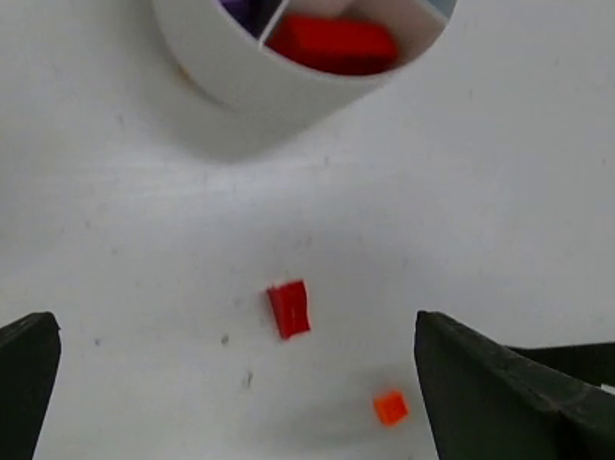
If tape were laid horizontally from the left edge of the picture, which would it reach using less tape, the red lego @ (287, 298) or the small orange lego @ (393, 408)?
=> the red lego
In the camera image, the small orange lego @ (393, 408) is present on which side of the red lego @ (287, 298): left or right?
=> right
